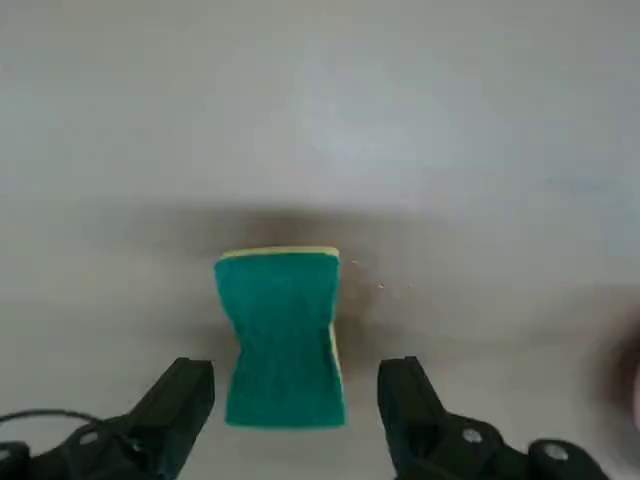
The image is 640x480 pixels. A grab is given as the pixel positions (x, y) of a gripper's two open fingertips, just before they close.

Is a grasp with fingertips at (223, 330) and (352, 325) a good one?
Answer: Yes

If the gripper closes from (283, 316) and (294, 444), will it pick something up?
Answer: No

